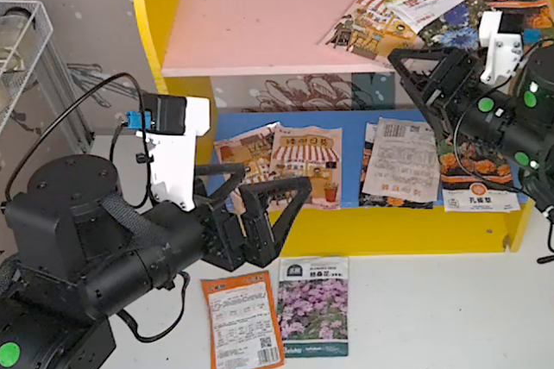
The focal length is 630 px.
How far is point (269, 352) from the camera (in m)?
0.939
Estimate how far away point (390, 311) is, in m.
0.977
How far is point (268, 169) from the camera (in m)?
0.974
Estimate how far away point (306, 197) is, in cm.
54.6
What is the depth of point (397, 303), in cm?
98.5
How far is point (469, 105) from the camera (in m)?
0.634
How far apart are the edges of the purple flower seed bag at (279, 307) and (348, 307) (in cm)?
10.8
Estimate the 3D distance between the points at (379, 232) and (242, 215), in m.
0.450
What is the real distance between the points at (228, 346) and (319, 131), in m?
0.366
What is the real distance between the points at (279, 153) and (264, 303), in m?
0.238
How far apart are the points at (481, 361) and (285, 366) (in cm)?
28.9
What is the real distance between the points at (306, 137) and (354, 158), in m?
0.085
